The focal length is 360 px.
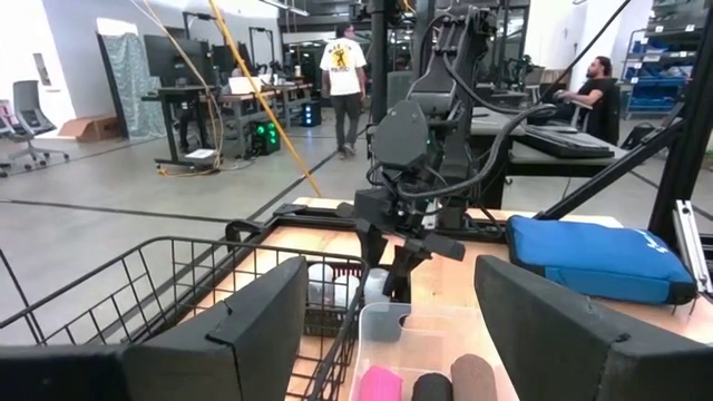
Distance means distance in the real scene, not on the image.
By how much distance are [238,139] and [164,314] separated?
4.459m

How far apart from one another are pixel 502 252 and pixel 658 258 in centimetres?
22.3

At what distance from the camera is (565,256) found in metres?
0.528

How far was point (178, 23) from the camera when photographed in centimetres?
487.8

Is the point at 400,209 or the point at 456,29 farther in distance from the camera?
the point at 456,29

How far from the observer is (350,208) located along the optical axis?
1.634ft

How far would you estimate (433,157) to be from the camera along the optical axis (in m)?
0.410

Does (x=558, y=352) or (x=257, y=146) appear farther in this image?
(x=257, y=146)

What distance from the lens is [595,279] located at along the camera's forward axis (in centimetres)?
50.6

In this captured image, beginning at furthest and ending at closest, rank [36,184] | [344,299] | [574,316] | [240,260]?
[36,184] → [240,260] → [344,299] → [574,316]

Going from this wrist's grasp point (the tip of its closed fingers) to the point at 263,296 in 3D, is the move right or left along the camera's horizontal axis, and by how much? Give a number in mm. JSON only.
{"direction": "left", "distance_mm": 30}

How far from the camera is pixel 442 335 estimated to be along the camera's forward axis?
1.300 feet

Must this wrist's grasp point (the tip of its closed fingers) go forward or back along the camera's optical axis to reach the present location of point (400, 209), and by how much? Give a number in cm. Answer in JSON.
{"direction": "forward", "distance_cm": 31.6}

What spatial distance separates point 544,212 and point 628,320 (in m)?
0.686

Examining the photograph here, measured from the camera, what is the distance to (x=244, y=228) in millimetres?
705

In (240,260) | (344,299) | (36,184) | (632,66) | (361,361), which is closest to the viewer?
(361,361)

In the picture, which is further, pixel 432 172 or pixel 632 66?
pixel 632 66

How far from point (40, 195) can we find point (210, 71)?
214.0cm

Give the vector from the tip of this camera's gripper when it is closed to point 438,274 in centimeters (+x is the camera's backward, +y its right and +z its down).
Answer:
(-48.5, 12.0, 9.7)

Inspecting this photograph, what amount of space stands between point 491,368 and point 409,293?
13.9 cm

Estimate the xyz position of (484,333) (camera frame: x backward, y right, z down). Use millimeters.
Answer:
(-381, 132, 137)

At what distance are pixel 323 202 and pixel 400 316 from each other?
0.524 m

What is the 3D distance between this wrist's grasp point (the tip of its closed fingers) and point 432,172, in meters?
0.315

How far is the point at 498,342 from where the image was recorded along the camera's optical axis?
9.2cm

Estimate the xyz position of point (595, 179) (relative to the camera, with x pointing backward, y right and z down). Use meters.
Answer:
(-0.642, 0.424, -0.044)

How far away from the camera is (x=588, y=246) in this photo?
55.0cm

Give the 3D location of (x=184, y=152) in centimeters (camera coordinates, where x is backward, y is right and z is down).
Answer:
(-450.9, -219.9, -65.8)
